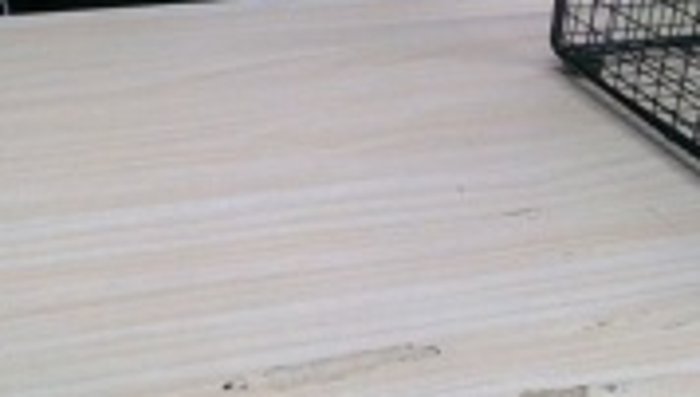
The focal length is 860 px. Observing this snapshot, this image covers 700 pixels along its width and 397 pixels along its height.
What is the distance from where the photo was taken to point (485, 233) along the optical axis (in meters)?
0.291

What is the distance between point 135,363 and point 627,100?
0.797 ft

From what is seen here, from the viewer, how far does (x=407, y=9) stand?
0.494m

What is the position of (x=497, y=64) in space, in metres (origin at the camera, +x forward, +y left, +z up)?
(0.422, -0.073, 0.067)

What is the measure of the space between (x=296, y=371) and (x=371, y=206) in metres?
0.089

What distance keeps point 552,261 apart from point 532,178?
0.182 feet

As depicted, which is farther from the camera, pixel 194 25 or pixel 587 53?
pixel 194 25

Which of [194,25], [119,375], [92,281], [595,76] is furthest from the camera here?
[194,25]

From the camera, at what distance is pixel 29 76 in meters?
0.401

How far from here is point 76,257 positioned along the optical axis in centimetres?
27.5

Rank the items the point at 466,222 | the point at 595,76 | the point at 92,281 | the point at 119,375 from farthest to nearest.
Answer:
the point at 595,76, the point at 466,222, the point at 92,281, the point at 119,375

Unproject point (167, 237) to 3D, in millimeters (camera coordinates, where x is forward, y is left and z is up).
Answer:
(284, 61, -13)

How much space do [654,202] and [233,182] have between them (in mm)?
152

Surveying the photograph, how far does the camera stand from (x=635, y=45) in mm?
439

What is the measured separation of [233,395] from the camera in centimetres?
22.2

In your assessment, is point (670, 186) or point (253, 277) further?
point (670, 186)

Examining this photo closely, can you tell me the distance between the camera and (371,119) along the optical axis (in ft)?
1.203

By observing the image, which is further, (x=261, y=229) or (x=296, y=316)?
(x=261, y=229)

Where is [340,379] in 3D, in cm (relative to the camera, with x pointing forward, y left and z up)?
(22.7, 0.3, -4.6)

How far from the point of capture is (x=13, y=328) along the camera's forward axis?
0.242 m

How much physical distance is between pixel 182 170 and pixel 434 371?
13.9 centimetres

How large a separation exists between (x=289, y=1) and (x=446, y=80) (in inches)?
5.44

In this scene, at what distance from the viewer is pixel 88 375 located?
0.741 feet
